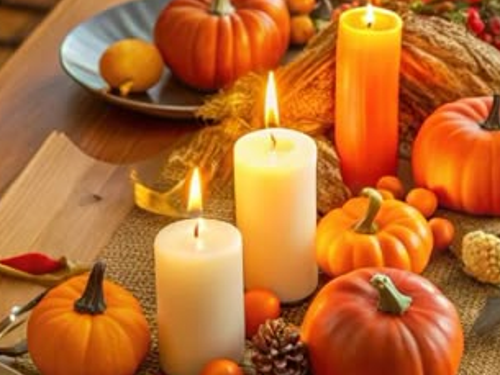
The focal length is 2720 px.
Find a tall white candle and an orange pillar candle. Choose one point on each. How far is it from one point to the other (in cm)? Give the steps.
Tall white candle: pixel (277, 207), depth ≈ 230.8 cm
Orange pillar candle: pixel (368, 89), depth ≈ 244.8 cm
Gap across the image ≈ 12.7 cm
Depth gap = 244.8 − 230.8 = 14.0 cm
Total distance = √(gap across the image² + depth gap²) = √(12.7² + 14.0²) = 18.9 cm
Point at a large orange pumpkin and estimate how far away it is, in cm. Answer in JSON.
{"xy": [382, 343], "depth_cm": 218.0}
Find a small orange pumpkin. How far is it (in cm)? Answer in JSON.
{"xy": [489, 156], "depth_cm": 243.3}
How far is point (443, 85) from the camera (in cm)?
254.2
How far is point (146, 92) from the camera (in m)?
2.678
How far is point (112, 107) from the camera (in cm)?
269.0
